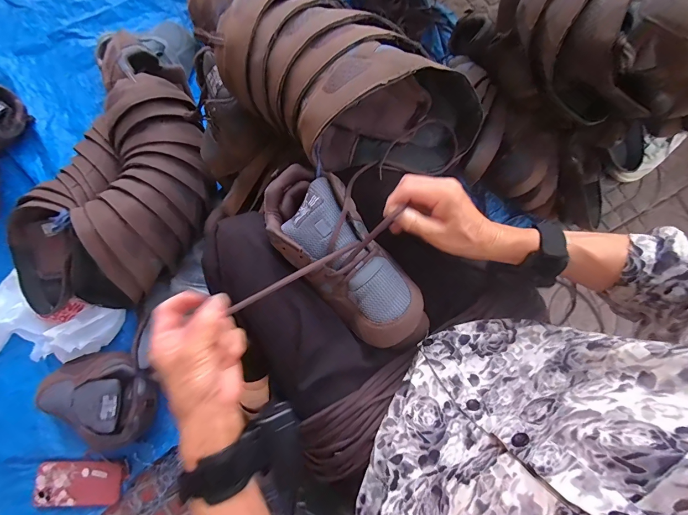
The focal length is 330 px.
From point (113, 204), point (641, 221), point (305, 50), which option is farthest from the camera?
point (641, 221)

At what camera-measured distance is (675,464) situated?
16.7 cm

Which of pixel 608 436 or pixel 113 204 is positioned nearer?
pixel 608 436

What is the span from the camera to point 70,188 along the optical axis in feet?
2.083

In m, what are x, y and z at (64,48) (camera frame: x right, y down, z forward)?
(-0.726, -0.542, 0.860)

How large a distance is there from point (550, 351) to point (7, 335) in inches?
39.65

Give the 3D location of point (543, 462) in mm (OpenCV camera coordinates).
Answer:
(127, 130, 210)

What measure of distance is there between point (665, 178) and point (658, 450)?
931 mm

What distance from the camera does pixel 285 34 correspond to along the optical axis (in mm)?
357

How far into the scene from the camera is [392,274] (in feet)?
1.174

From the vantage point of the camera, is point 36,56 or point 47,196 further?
point 36,56

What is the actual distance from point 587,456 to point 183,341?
0.985ft

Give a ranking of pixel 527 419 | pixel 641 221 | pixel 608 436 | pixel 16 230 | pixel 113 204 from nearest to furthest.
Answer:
pixel 608 436 → pixel 527 419 → pixel 113 204 → pixel 16 230 → pixel 641 221

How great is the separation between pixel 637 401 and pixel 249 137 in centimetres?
49.7

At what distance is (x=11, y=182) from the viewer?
77.0 cm

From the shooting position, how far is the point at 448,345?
0.351m

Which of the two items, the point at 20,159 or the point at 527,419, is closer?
the point at 527,419

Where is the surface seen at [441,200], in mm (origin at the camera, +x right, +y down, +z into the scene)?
(93, -54, 314)

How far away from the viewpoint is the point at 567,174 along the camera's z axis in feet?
2.135

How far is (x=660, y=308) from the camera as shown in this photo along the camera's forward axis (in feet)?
0.958

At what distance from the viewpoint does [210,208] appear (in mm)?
659

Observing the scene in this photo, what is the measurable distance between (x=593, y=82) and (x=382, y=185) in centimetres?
37.5

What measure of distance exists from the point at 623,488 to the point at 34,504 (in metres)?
0.995
